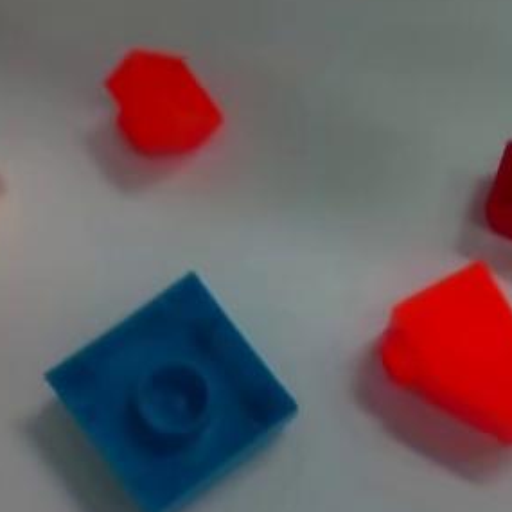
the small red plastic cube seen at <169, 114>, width 0.017 m
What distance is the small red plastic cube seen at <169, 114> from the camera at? 0.206 m
